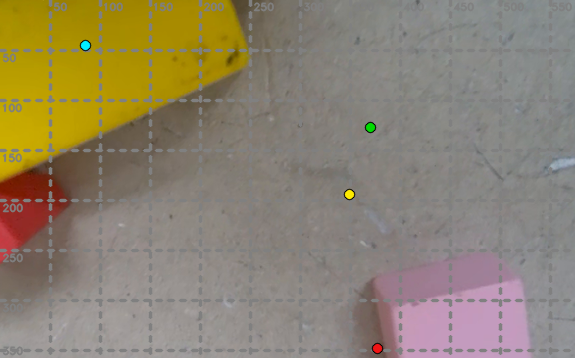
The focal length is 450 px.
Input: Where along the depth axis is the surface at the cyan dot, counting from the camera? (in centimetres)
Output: 7.6 cm
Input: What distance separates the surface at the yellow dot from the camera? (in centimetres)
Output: 11.8 cm
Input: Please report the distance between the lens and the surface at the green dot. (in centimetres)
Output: 11.5 cm
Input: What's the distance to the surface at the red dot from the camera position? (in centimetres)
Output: 12.8 cm
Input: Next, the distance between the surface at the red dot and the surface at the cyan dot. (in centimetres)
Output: 10.2 cm
